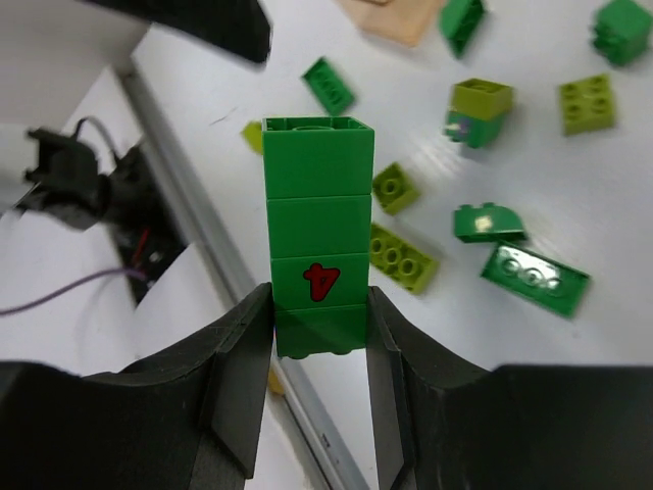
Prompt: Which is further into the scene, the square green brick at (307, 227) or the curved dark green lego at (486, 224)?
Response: the curved dark green lego

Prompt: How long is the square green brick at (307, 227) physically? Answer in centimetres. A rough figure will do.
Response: 3 centimetres

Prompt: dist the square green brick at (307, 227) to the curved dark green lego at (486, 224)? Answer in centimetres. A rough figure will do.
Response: 20 centimetres

